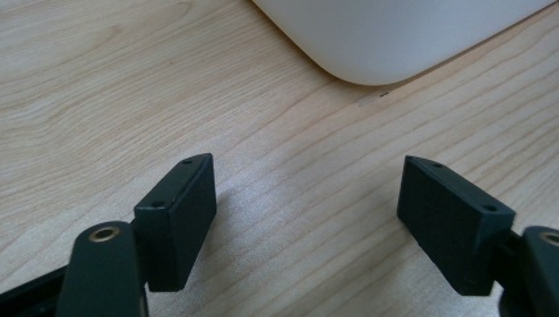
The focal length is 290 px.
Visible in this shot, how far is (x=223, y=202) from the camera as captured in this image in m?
0.11

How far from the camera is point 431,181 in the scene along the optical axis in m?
0.07

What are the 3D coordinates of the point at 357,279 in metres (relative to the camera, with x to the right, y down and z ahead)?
(0.026, 0.040, 0.095)

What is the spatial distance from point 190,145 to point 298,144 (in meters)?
0.04

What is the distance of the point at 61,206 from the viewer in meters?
0.10

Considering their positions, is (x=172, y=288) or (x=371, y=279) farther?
(x=371, y=279)

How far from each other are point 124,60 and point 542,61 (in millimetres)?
212

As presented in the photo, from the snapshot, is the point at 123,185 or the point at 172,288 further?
the point at 123,185

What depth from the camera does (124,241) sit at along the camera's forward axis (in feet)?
0.20

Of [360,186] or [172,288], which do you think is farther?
[360,186]

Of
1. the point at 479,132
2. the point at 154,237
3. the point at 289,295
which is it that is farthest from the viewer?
the point at 479,132

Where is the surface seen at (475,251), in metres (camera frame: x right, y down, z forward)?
(0.043, 0.020, 0.062)

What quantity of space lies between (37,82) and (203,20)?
3.40 inches

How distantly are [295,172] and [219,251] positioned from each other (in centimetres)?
4.1

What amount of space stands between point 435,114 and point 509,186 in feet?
0.13

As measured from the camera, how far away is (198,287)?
93 millimetres

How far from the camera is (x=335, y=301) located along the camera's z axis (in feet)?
0.30

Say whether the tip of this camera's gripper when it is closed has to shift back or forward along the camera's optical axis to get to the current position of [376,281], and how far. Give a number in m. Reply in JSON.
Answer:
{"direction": "back", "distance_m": 0.019}

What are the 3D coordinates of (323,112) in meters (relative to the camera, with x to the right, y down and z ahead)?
(0.020, -0.020, 0.128)

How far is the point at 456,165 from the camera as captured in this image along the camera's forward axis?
11.6cm

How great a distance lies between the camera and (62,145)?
11.8 cm

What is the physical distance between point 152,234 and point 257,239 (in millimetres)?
43

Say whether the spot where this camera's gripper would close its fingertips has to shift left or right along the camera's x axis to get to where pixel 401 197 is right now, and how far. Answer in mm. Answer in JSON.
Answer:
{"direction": "right", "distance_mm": 32}

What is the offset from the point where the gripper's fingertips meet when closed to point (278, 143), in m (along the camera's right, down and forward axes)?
(-0.010, -0.014, 0.006)

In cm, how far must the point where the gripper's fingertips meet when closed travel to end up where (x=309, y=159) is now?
0.8

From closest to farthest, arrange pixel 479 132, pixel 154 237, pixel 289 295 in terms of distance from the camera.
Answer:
pixel 154 237
pixel 289 295
pixel 479 132

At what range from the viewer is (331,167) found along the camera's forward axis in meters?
0.12
